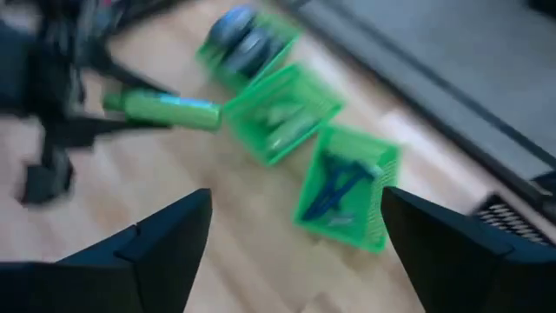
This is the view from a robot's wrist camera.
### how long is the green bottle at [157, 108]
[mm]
95

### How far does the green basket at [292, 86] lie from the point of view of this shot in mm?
472

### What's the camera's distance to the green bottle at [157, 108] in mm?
224

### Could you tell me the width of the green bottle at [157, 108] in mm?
23

